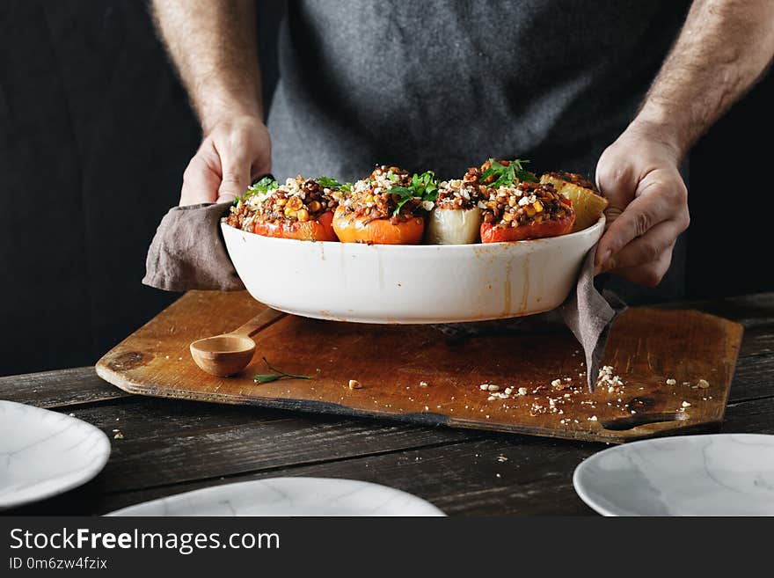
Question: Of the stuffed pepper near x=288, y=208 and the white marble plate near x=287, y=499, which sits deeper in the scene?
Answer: The stuffed pepper is the more distant one.

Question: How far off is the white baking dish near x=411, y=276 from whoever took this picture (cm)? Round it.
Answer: 113 centimeters from the camera.

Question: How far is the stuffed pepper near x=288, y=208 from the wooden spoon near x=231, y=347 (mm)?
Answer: I'd say 138 millimeters.

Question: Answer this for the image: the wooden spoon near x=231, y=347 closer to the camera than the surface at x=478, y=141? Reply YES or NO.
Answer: YES

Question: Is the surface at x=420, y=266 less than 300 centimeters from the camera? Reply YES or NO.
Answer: YES

